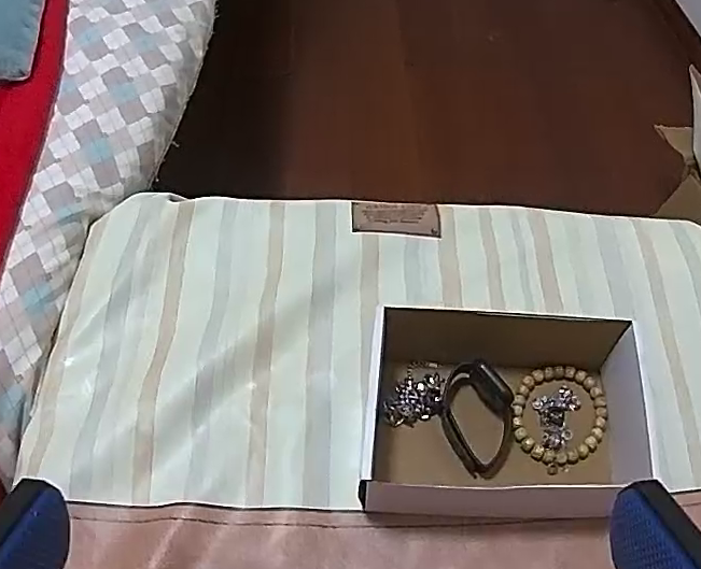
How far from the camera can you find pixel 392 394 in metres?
0.459

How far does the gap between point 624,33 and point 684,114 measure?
1.023 feet

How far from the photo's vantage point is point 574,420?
0.447m

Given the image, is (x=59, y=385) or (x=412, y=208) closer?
(x=59, y=385)

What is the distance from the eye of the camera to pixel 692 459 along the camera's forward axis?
1.401ft

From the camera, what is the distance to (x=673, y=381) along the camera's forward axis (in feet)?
1.522

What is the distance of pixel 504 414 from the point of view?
1.427 feet

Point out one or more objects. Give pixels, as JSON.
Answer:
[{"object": "beaded bracelet", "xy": [558, 409]}]

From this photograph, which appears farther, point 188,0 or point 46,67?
point 188,0

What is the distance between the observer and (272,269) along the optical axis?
0.521 m

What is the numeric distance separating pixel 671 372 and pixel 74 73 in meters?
0.642

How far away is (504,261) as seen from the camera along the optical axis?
527mm

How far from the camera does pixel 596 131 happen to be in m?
1.276

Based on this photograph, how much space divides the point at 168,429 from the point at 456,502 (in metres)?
0.204

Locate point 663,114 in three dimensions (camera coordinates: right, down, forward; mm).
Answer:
(695, -377, 1314)

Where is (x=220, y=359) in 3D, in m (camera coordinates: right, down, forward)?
(-0.095, 0.055, 0.473)

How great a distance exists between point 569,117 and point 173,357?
1.089 metres
